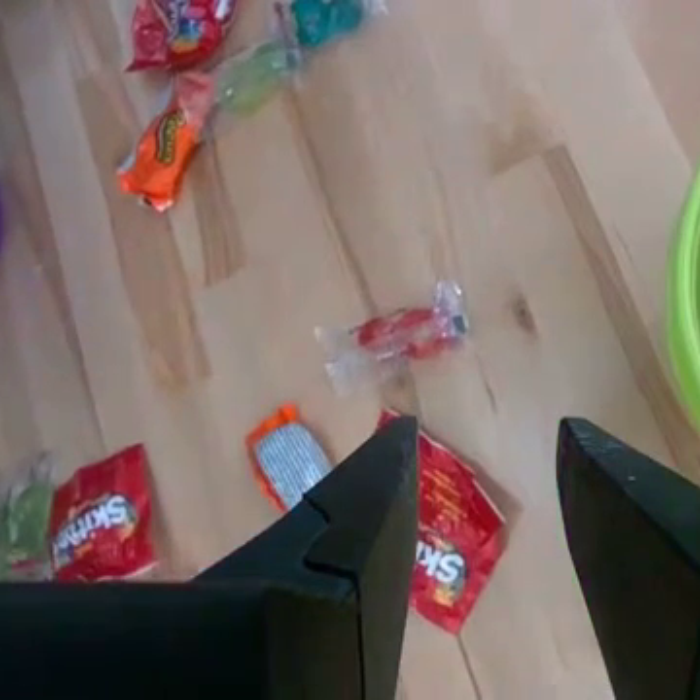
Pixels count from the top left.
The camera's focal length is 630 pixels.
A cursor meant for the red packet at (457, 514) was placed on the orange candy packet at (156, 166) by mistake. Which direction, as seen in this photo, corrects it: right or left?

right

Would shoving the orange candy packet at (156, 166) leftward bring it closer to the middle of the picture?

no

